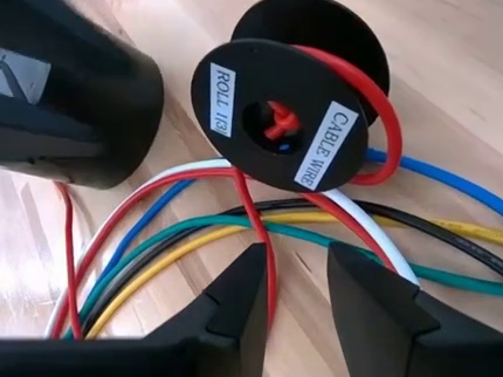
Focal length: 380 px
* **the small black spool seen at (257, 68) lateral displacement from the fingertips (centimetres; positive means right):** -1.1
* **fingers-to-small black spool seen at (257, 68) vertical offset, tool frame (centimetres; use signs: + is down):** -5.1
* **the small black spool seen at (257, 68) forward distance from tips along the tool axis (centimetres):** 3.1
